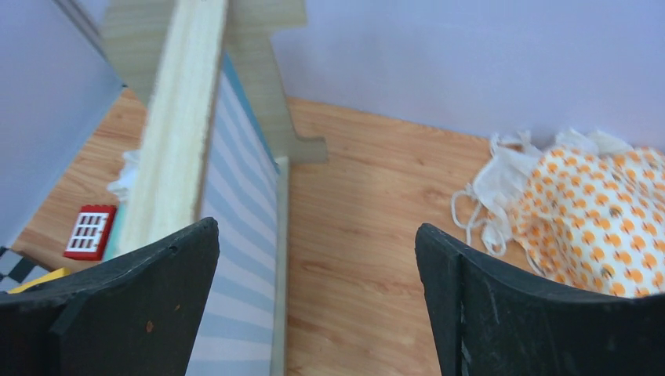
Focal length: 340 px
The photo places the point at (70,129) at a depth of 76 centimeters.
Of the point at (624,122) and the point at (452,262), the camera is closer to the point at (452,262).
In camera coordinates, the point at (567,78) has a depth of 50 centimeters.
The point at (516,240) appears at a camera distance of 57 centimeters.
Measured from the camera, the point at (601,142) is 58 centimeters away.
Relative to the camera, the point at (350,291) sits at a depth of 56 centimeters.
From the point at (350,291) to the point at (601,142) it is 51 centimeters.
